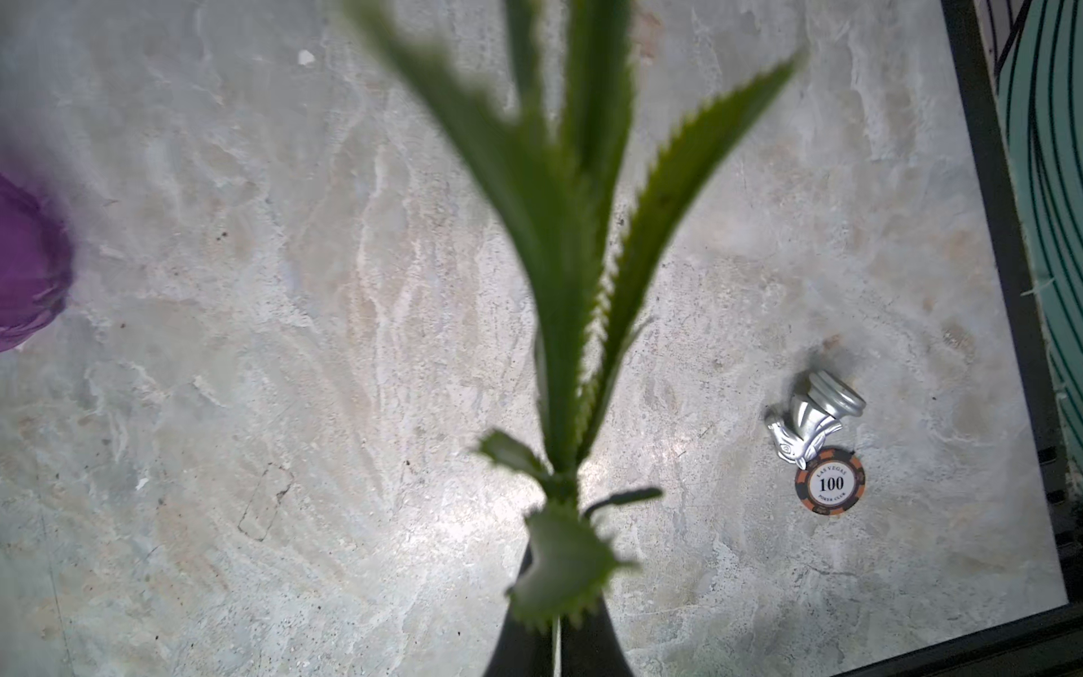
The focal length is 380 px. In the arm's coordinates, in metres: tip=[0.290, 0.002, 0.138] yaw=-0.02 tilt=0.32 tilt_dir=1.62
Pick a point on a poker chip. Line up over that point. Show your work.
Poker chip: pixel (830, 482)
Spot straight below the gripper: (559, 388)
Error right in the image ≈ 0.168 m
Error up in the image ≈ -0.054 m
Image right, in the arm's axes = (cos(yaw), sin(yaw)) = (cos(-0.02), sin(-0.02)) = (1.000, -0.020)
Image up, in the arm's axes = (-sin(yaw), cos(yaw)) = (0.020, 1.000)
Move = error right * image right + error up * image up = 0.168 * (1.000, -0.020) + (-0.054) * (0.020, 1.000) = (0.167, -0.057) m
New position = tip + move = (0.290, 0.002) + (0.167, -0.057) = (0.457, -0.055) m
Length of the move = sqrt(0.167^2 + (-0.057)^2) = 0.176 m
Lined up to begin with (within 0.02 m)? 0.176 >= 0.02, so no
